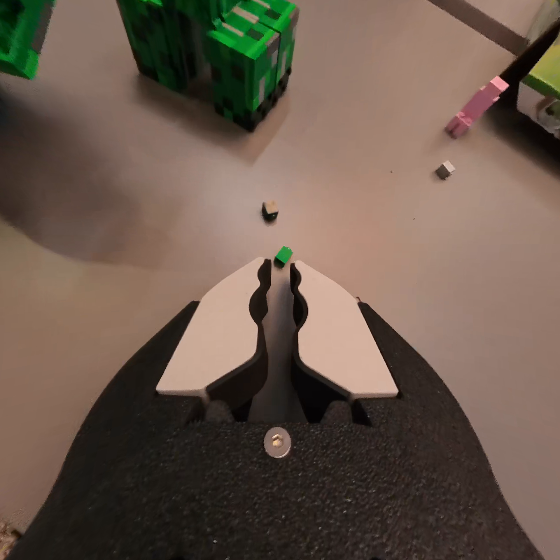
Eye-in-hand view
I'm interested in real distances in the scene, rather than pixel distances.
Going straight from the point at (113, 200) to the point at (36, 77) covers 11.4 cm.
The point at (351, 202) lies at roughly 18.1 cm from the camera.
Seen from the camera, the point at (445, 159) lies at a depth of 21.1 cm.
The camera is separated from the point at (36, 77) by 16.5 cm.
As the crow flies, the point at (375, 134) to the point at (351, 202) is 7.7 cm.
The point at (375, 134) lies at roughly 20.6 cm from the camera.
